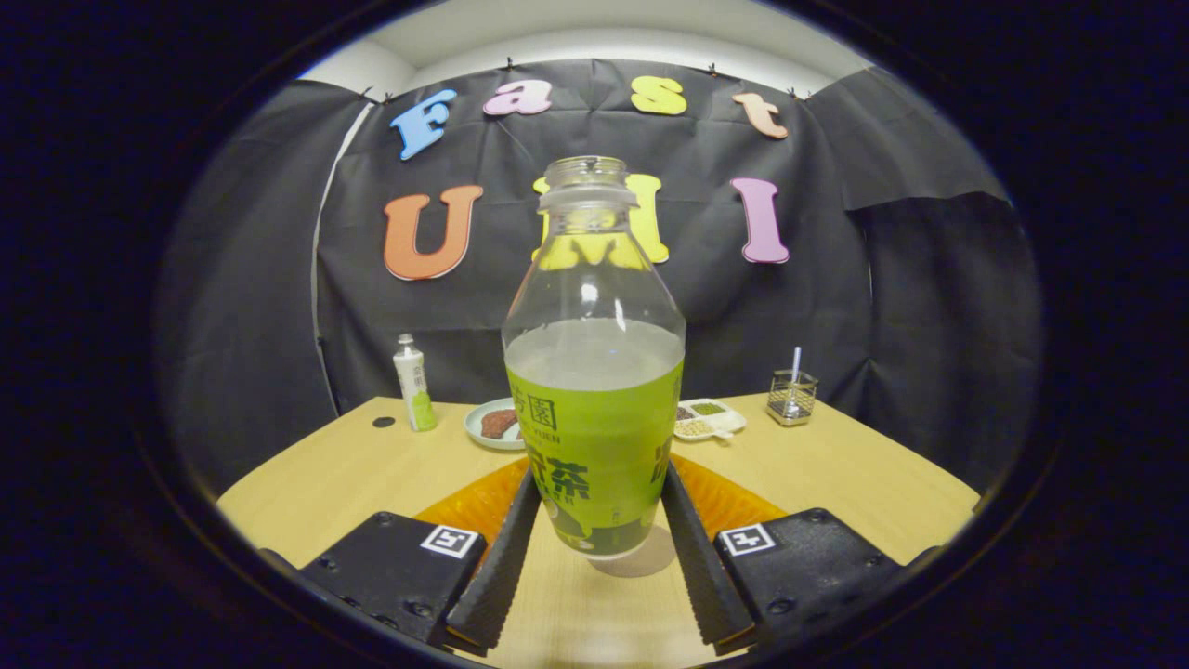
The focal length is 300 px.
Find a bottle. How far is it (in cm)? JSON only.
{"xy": [592, 333], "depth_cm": 8.4}
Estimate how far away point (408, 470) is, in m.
0.345
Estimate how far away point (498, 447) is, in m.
0.441
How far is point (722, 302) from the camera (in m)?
0.724
